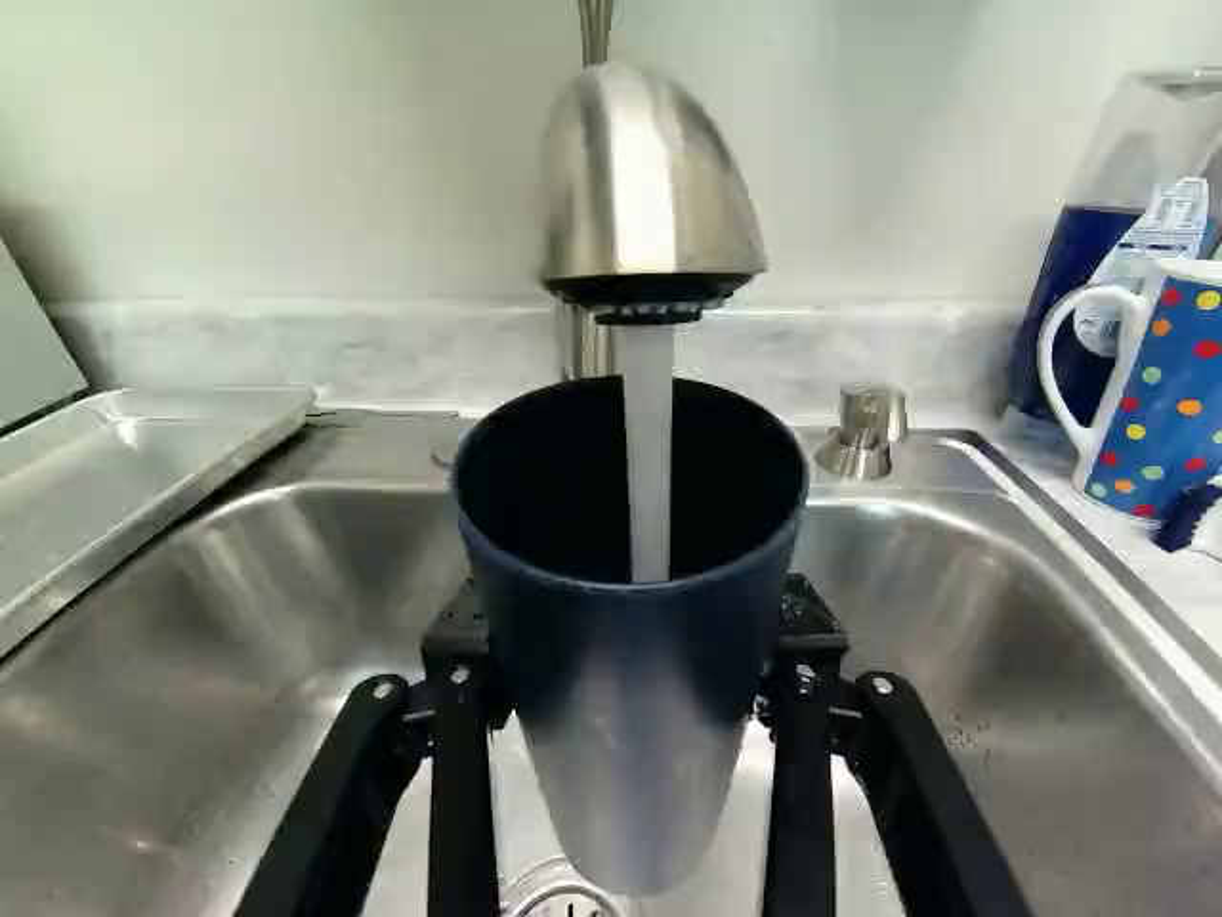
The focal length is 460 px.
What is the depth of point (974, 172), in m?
0.33
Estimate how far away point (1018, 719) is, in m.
0.27
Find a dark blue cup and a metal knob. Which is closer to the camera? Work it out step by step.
Dark blue cup: at (623, 717), depth ≈ 8.9 cm
Metal knob: at (863, 432), depth ≈ 32.7 cm
Compare the depths: 8.9 < 32.7
Closer to the camera: dark blue cup
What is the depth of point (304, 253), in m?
0.39
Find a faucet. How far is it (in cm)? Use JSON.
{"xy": [646, 184], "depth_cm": 8.8}
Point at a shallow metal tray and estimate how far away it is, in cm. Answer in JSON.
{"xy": [163, 469], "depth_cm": 35.4}
